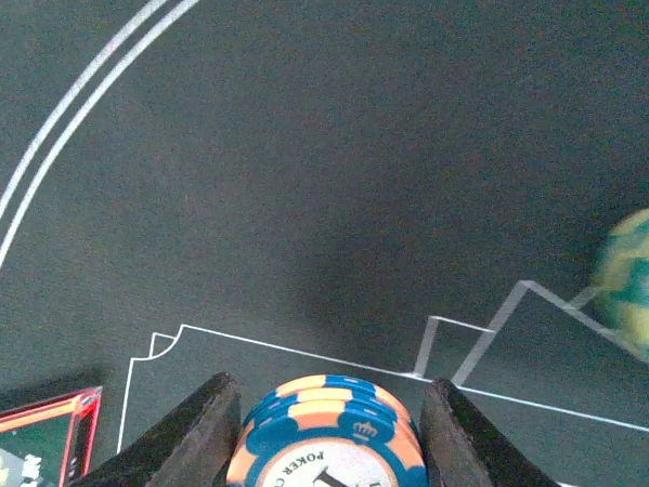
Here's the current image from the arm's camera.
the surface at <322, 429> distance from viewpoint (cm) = 7.8
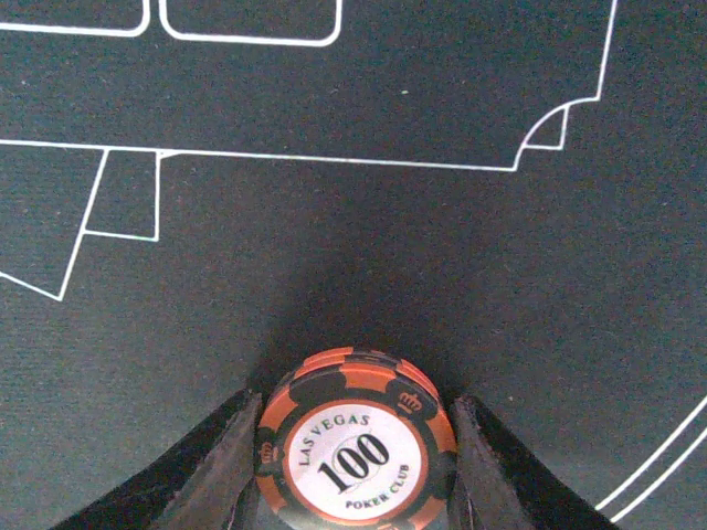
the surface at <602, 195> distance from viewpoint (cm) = 8.5
